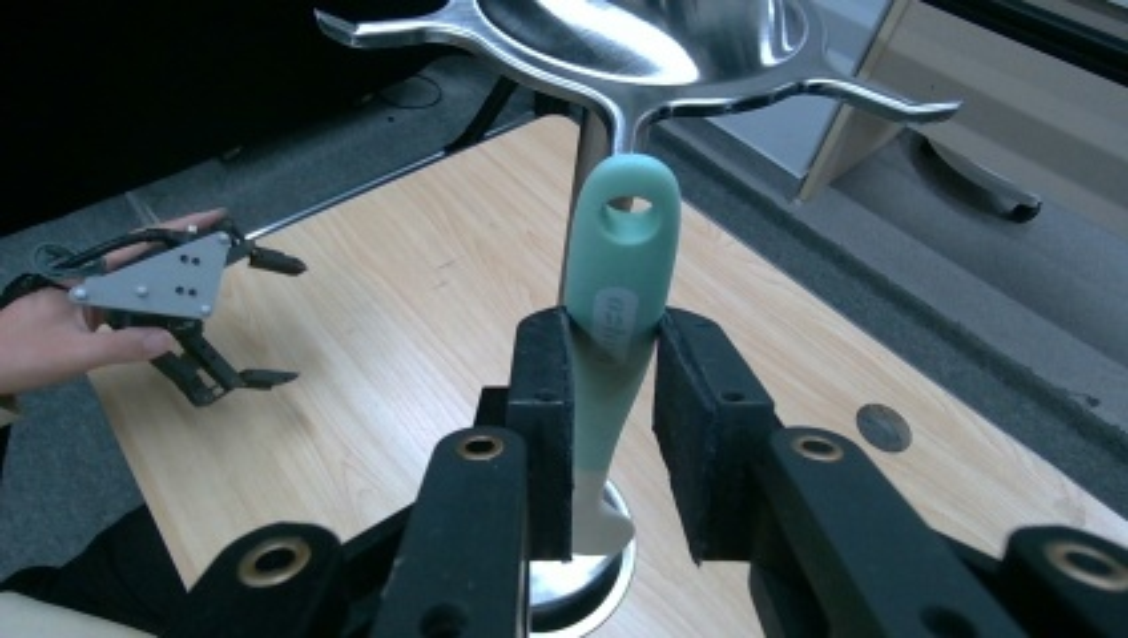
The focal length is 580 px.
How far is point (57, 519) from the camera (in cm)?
99.8
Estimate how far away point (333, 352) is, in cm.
52.6
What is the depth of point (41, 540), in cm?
97.7
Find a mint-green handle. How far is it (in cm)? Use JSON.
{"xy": [623, 243], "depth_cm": 9.2}
